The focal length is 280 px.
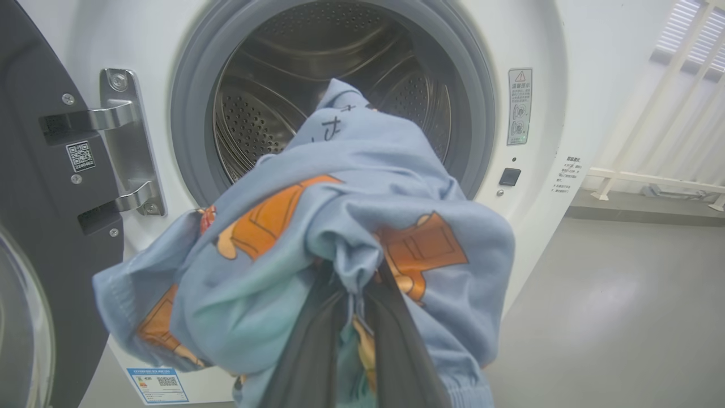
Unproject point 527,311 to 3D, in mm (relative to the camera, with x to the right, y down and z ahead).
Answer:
(447, 310, 729)

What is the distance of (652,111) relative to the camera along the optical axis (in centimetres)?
118.4

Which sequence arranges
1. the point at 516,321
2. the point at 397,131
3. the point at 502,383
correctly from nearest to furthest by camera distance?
the point at 397,131, the point at 502,383, the point at 516,321

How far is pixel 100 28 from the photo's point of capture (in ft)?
0.626

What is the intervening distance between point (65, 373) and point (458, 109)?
0.421 metres

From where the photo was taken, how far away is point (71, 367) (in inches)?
8.13

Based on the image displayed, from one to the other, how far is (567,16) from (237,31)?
0.279m

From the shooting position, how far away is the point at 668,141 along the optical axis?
126.7cm

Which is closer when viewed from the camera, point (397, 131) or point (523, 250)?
point (397, 131)

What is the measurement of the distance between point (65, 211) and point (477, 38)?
351 mm

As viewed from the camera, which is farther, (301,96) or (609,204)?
(609,204)

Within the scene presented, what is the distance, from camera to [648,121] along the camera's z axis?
3.966 feet

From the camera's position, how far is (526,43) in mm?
249

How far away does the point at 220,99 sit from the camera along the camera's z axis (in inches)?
10.07

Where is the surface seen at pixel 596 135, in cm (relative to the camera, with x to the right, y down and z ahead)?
(25.7, -6.8, 29.3)

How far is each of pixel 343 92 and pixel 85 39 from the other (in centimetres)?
22.5

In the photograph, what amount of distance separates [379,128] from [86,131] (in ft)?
0.751

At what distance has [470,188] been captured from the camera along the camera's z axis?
1.048 ft

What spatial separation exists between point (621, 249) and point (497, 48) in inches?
50.10

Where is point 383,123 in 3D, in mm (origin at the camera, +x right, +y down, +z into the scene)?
(8, -26, 97)

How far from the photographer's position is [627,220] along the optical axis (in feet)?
4.259

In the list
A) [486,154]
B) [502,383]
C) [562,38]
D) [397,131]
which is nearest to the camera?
[397,131]

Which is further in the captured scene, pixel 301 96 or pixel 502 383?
pixel 502 383
